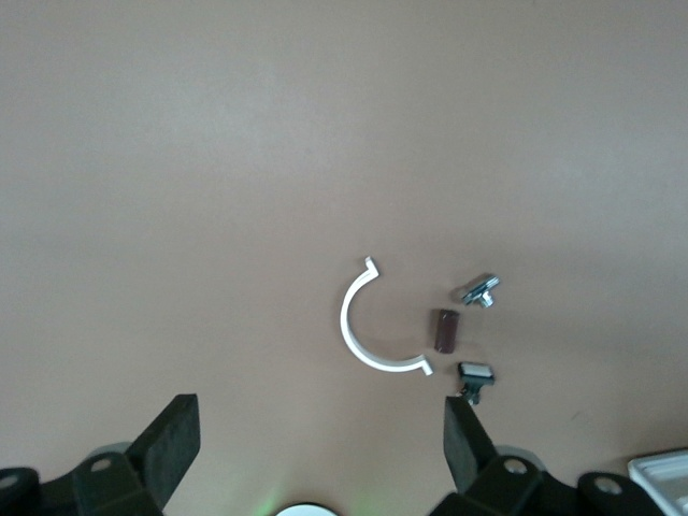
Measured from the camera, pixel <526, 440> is 662 millimeters away.
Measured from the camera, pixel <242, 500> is 721 millimeters away.
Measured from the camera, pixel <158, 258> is 644 millimeters away.
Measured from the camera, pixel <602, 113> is 559 millimeters away.
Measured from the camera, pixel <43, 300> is 672 millimeters away.
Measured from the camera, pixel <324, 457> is 694 millimeters away.
